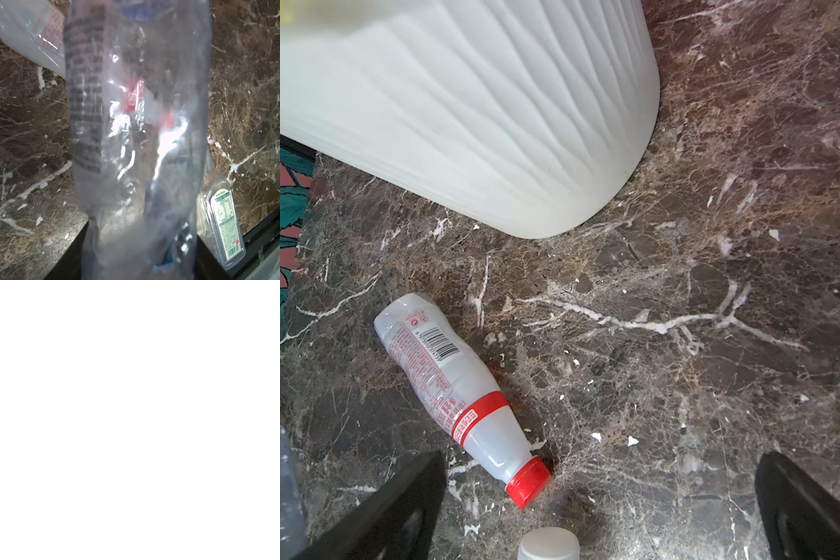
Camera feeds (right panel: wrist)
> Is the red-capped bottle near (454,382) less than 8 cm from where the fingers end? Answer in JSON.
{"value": false}
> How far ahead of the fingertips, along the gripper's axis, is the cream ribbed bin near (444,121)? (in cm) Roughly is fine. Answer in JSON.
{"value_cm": 11}
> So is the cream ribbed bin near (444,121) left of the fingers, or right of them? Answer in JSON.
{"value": "left"}
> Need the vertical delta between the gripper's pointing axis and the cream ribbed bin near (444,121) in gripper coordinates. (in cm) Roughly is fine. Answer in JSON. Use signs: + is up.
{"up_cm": 9}
